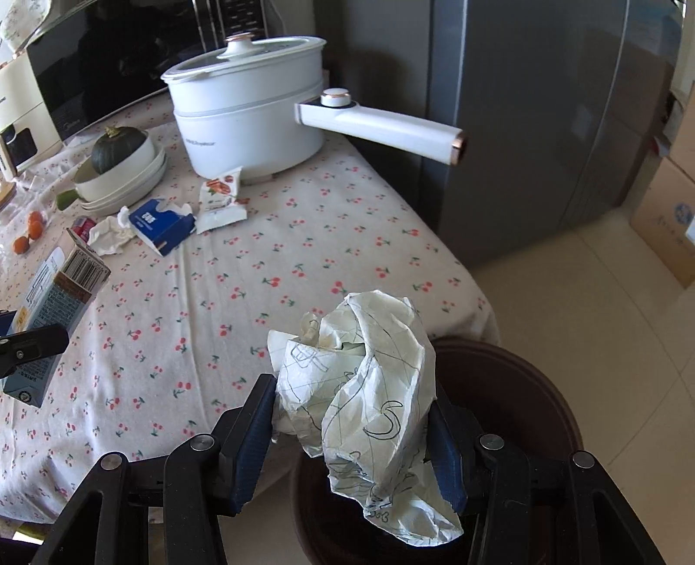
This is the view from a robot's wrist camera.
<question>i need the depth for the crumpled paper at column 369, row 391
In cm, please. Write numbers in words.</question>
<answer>nine centimetres</answer>
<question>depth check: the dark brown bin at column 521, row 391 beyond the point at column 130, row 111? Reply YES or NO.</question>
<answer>NO</answer>
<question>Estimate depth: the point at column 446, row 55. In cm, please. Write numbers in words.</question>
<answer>thirty centimetres</answer>
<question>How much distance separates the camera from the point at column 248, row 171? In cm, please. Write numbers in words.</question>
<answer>thirty-eight centimetres</answer>
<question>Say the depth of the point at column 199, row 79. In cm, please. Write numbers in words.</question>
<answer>twenty-seven centimetres</answer>
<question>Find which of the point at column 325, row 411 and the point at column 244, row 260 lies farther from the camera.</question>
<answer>the point at column 244, row 260</answer>
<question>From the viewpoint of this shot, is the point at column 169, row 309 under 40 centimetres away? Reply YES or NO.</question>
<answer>YES</answer>
